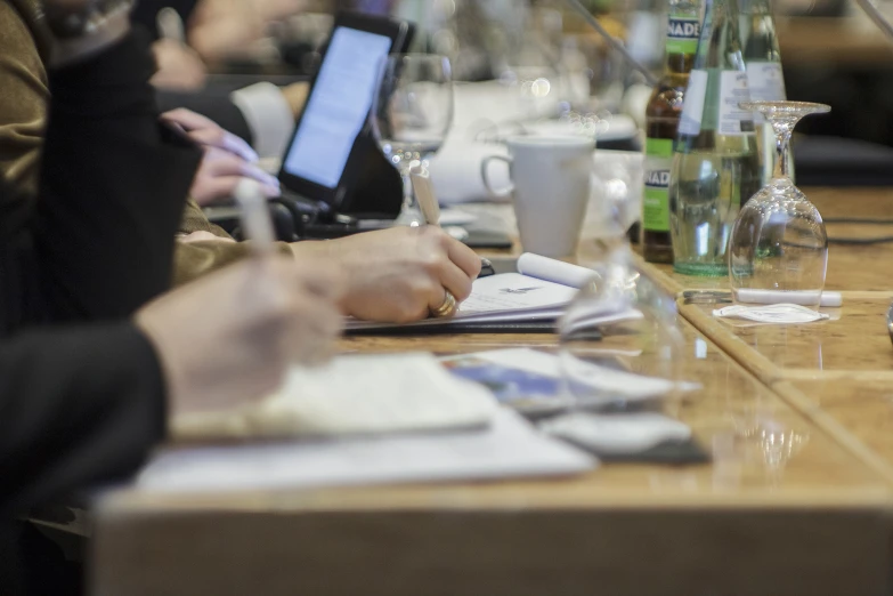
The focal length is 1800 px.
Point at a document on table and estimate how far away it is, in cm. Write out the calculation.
Location: (370, 460)
Edges: (140, 474), (592, 457)
Apparent size = √((592 - 140)² + (474 - 457)²) = 452 px
Real size ≈ 22.4 cm
Depth = focal length × real size / apparent size = 1800 × 22.4 / 452 = 89.2 cm
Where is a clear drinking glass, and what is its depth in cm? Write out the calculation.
Location: (779, 225)
Edges: (777, 300), (784, 102)
Apparent size = √((784 - 777)² + (300 - 102)²) = 198 px
Real size ≈ 13.6 cm
Depth = focal length × real size / apparent size = 1800 × 13.6 / 198 = 123.6 cm
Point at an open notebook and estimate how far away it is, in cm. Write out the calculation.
Location: (517, 296)
Edges: (346, 325), (640, 314)
Apparent size = √((640 - 346)² + (325 - 314)²) = 294 px
Real size ≈ 20.8 cm
Depth = focal length × real size / apparent size = 1800 × 20.8 / 294 = 127.3 cm
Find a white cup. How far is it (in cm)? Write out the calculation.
Location: (548, 190)
Edges: (543, 137), (552, 256)
Apparent size = √((552 - 543)² + (256 - 137)²) = 119 px
Real size ≈ 9.8 cm
Depth = focal length × real size / apparent size = 1800 × 9.8 / 119 = 148.2 cm
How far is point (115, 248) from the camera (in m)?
1.094
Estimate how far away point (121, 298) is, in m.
1.097
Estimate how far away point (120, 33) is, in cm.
110.9
